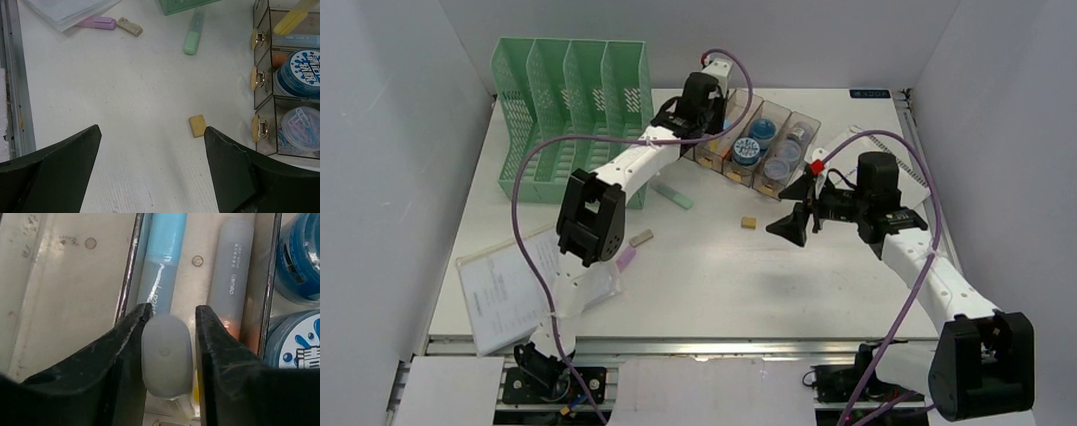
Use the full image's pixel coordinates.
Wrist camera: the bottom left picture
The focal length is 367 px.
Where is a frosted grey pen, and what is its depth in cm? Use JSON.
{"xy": [230, 263], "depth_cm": 25.4}
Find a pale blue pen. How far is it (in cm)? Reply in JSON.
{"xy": [166, 245], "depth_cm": 24.7}
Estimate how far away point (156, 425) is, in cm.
21.0
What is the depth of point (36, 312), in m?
0.255
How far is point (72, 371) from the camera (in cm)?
7.9
